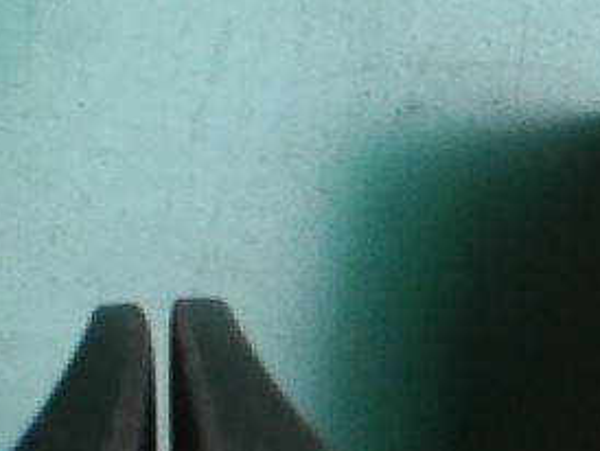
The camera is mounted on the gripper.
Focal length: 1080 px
Along the camera's viewing axis, pixel (443, 147) is 27.8 cm out.
The 3D distance between pixel (592, 449) and pixel (443, 147) comes to 7.9 cm.
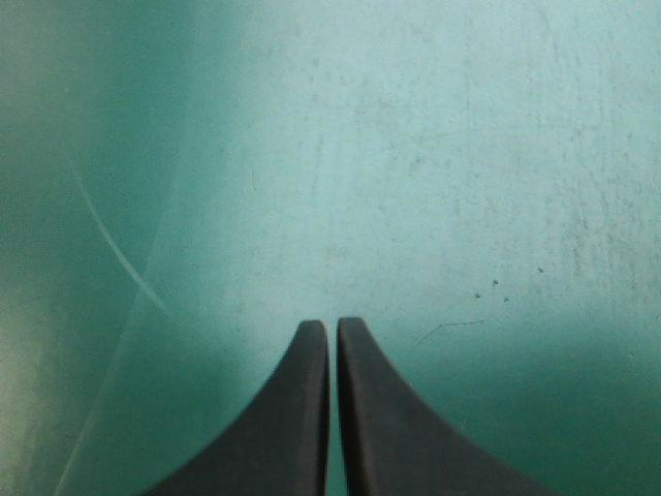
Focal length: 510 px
Along the camera's viewing axis, pixel (359, 328) is 11.0 cm out.
The 3D distance between pixel (372, 475) and pixel (194, 467) comes to 2.2 cm.
